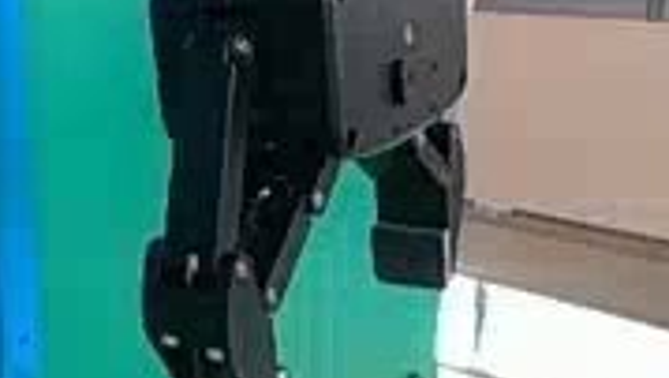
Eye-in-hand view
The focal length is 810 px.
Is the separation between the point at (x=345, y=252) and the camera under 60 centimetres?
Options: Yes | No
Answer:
No
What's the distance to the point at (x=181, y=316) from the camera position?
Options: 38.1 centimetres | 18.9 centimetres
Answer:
18.9 centimetres
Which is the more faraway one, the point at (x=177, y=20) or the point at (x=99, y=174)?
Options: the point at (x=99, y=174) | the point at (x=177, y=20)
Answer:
the point at (x=99, y=174)
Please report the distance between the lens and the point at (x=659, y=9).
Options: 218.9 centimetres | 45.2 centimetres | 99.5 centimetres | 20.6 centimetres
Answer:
218.9 centimetres
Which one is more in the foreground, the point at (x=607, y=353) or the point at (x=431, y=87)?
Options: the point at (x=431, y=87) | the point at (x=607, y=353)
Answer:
the point at (x=431, y=87)
